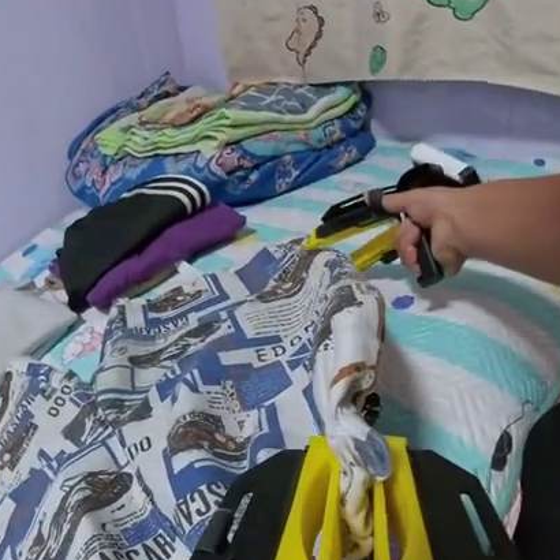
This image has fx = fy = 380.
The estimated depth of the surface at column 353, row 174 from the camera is 1.100 metres.
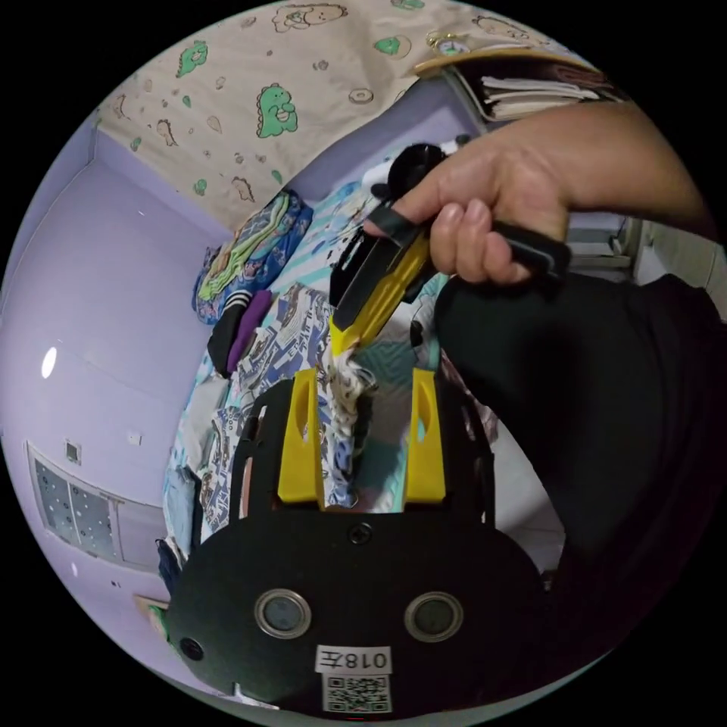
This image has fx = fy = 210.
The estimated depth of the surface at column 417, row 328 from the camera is 0.331 metres.
